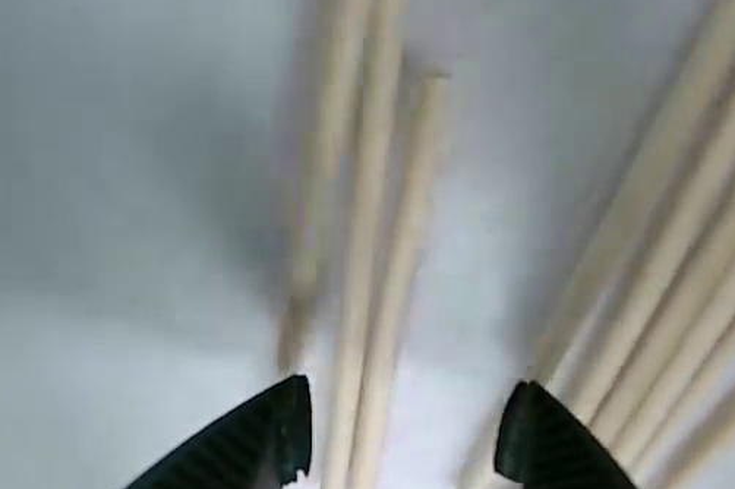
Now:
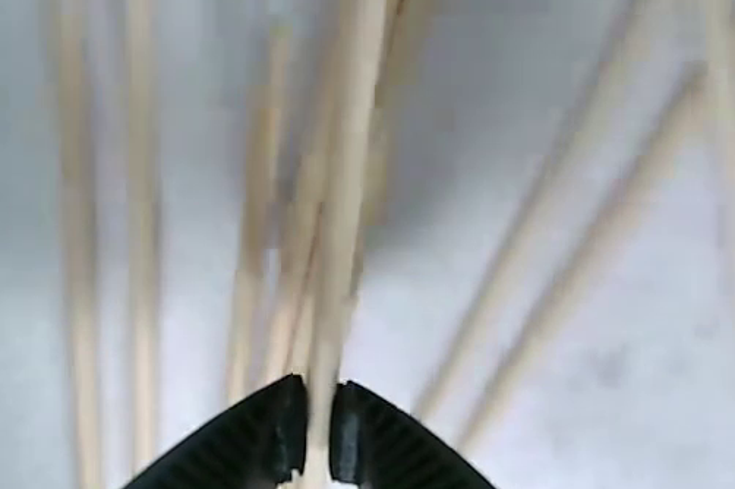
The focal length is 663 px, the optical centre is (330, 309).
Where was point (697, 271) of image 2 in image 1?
out of view
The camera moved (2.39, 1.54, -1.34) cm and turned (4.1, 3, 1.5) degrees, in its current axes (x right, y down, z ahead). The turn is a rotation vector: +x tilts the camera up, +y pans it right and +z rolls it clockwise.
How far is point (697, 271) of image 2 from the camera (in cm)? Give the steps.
Match in image 1: out of view, so can't triangulate
Depth ~ 14.8 cm
